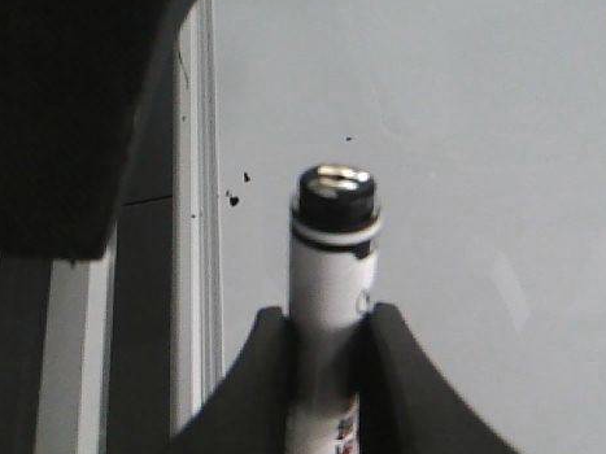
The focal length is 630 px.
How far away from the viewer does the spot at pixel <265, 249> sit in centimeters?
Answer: 27
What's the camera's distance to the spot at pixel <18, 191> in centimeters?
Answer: 11
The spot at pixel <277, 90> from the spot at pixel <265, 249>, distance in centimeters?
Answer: 8
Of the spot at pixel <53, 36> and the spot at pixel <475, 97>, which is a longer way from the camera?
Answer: spot at pixel <475, 97>
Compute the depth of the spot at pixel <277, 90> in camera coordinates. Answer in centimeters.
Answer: 30
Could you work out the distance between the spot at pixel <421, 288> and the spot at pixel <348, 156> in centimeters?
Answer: 7
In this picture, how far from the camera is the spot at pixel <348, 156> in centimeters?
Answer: 27
